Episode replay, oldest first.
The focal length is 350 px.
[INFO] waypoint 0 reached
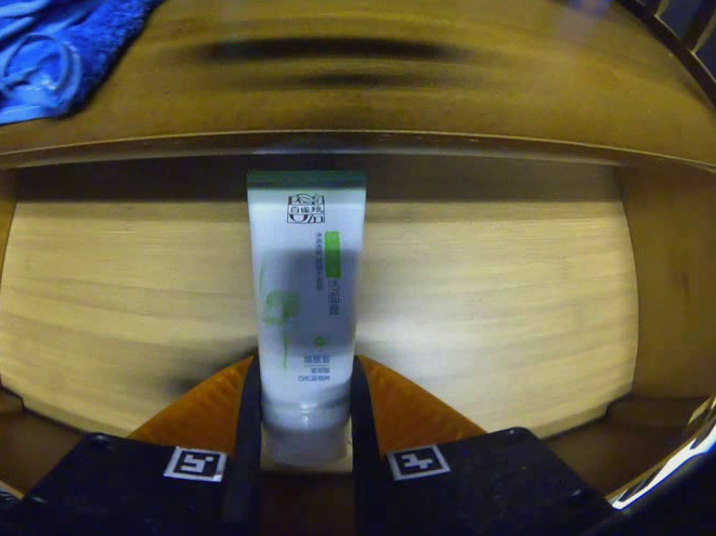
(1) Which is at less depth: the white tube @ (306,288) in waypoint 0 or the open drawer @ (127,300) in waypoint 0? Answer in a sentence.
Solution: Between the white tube @ (306,288) in waypoint 0 and the open drawer @ (127,300) in waypoint 0, the lens is nearest to the white tube.
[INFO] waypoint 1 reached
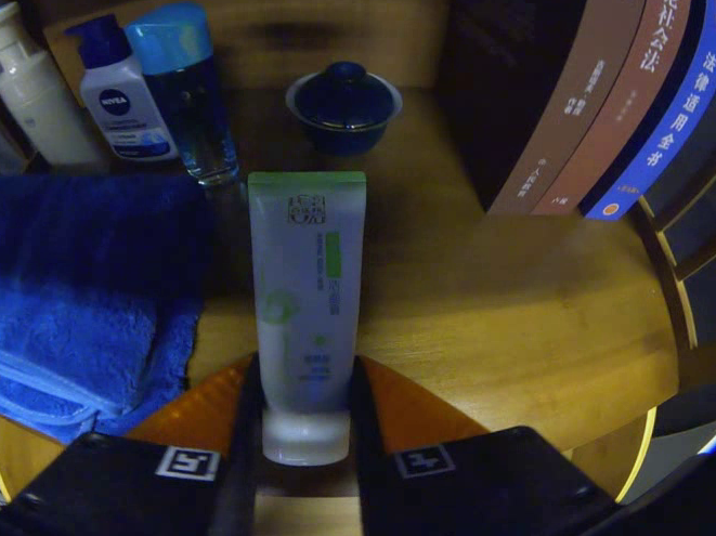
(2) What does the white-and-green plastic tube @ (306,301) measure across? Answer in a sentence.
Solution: The span of the white-and-green plastic tube @ (306,301) from edge to edge is 3.3 cm.
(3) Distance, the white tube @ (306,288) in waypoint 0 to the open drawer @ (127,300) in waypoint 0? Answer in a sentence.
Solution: Between the white tube @ (306,288) in waypoint 0 and the open drawer @ (127,300) in waypoint 0, the distance is 15.2 cm.
